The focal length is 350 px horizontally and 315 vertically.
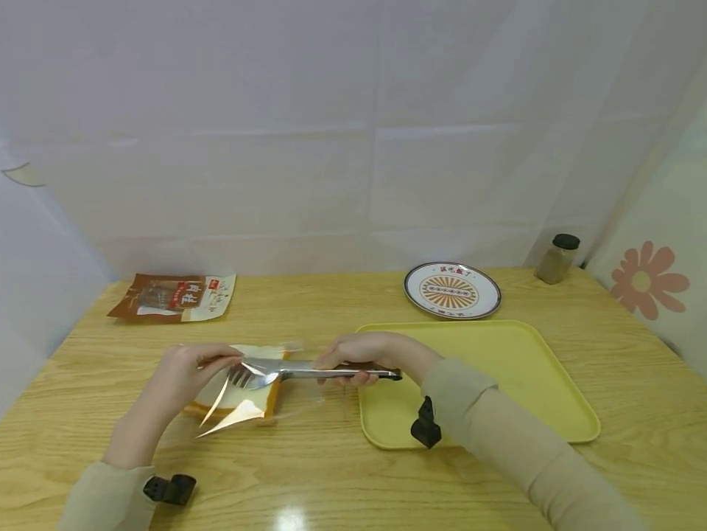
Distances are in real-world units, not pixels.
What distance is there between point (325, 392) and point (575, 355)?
391 millimetres

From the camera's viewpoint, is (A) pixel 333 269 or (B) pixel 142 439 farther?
(A) pixel 333 269

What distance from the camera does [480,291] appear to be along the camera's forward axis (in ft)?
2.215

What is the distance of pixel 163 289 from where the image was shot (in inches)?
25.33

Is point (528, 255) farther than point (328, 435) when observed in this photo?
Yes

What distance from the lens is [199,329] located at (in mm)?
574

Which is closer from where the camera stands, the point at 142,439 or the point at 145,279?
the point at 142,439

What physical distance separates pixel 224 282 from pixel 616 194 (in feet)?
2.466

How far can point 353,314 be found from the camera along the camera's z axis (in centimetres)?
61.5

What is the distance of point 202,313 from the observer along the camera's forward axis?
605 mm

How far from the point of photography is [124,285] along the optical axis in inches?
25.82

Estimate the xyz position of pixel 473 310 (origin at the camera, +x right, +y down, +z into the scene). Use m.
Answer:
(0.214, 0.088, 0.634)

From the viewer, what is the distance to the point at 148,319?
59.0 centimetres

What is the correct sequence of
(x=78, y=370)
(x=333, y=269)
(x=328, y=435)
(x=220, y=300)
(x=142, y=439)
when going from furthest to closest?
1. (x=333, y=269)
2. (x=220, y=300)
3. (x=78, y=370)
4. (x=328, y=435)
5. (x=142, y=439)

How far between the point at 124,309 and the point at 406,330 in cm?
49.1

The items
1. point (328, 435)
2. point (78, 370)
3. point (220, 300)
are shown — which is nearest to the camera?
point (328, 435)

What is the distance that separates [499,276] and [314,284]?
37.3 cm

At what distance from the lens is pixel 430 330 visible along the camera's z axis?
556mm

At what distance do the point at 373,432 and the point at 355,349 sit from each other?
12.4 cm

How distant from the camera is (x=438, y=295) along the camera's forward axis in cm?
67.3

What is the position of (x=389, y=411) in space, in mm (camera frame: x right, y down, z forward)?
(47, 211, 461)

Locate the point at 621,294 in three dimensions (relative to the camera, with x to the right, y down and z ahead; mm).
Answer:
(499, 59, 678)

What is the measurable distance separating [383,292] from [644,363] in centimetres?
42.2
